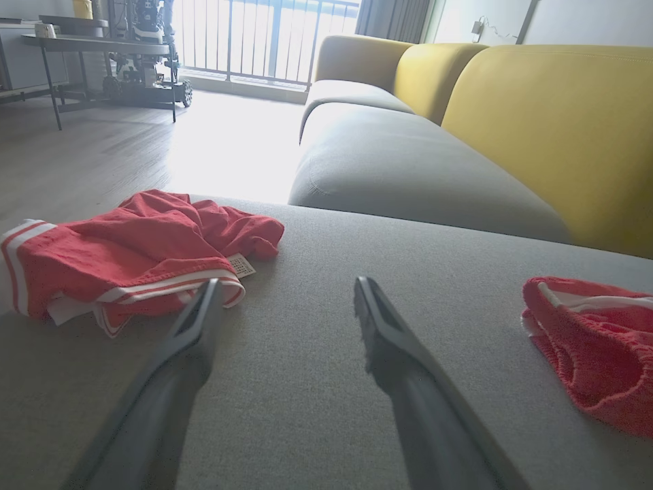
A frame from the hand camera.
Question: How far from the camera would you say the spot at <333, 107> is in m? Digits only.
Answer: 1.40

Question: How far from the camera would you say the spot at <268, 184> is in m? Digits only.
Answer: 1.55

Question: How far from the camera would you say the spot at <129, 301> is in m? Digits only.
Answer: 0.20

